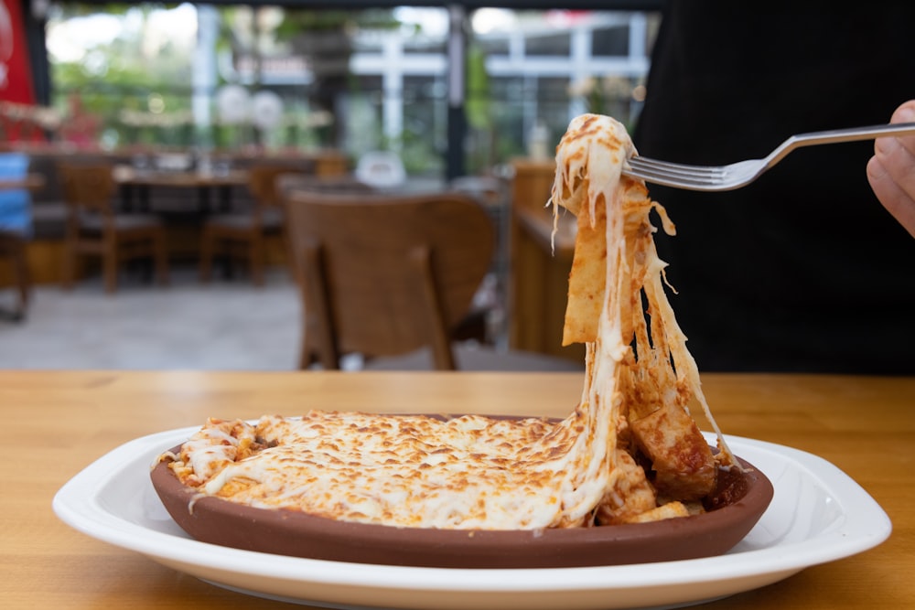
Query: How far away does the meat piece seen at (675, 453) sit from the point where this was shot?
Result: approximately 23.8 inches
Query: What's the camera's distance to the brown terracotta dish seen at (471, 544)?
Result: approximately 21.5 inches
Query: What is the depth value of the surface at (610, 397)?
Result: approximately 22.9 inches
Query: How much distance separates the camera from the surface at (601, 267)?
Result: approximately 23.5 inches
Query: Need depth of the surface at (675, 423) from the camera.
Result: approximately 24.2 inches
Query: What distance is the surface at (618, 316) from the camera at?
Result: approximately 23.1 inches
